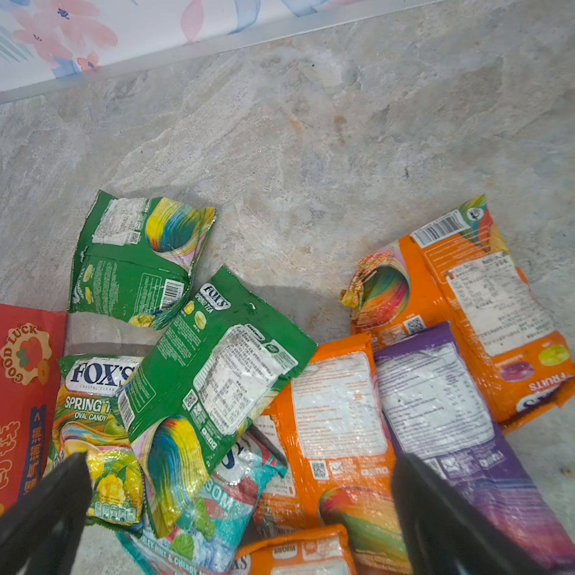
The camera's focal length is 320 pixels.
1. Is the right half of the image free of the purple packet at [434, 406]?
no
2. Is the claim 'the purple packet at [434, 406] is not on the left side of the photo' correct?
yes
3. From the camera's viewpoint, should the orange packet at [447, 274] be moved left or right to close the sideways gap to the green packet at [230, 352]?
left
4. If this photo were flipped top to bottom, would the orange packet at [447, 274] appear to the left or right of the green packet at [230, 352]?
right
